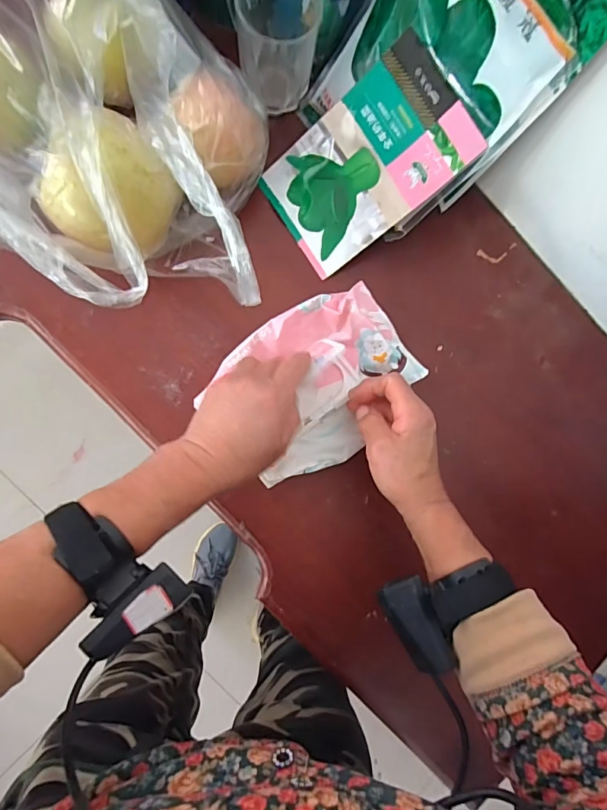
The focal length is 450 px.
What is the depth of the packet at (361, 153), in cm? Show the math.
Edges: (288, 230), (450, 85)
Real span ≈ 20.1 cm
Span in pixels = √((450 - 288)² + (230 - 85)²) = 217 px
Depth = focal length · real span / span in pixels = 450 · 20.1 / 217 = 41.7 cm
